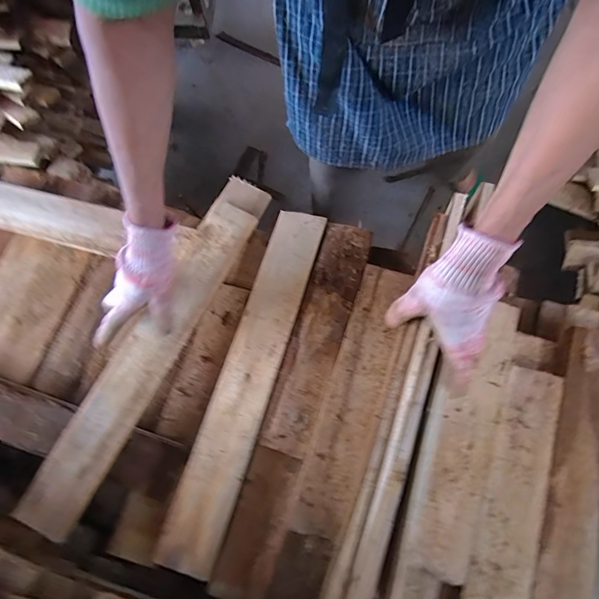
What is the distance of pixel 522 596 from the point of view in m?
0.431

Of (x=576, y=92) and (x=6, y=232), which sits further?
(x=6, y=232)

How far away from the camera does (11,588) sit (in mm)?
411

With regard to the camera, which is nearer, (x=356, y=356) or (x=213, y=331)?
(x=356, y=356)

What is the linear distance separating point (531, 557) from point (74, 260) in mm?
763

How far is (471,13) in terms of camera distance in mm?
475

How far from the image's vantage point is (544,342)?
1.691 ft

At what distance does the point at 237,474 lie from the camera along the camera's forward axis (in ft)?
1.574

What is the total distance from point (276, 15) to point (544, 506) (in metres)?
0.734

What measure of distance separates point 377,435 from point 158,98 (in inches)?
16.79

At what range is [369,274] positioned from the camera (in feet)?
1.767

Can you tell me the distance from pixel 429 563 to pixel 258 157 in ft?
3.904

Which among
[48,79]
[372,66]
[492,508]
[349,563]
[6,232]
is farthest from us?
[48,79]

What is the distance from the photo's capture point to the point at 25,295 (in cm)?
60.9

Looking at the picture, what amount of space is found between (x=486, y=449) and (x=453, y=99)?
1.760ft

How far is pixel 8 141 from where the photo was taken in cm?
75.6

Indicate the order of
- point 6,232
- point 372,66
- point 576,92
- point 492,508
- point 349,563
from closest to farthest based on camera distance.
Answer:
1. point 576,92
2. point 349,563
3. point 492,508
4. point 372,66
5. point 6,232

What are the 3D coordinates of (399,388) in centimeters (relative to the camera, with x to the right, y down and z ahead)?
(11.4, 10.1, 42.6)

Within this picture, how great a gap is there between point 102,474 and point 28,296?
32.0cm

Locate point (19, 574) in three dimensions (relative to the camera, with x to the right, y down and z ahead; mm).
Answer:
(-315, 309, 422)

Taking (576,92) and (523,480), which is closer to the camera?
(576,92)

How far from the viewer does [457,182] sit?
1.136 meters

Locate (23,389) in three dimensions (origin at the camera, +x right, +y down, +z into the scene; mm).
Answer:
(-405, 132, 551)
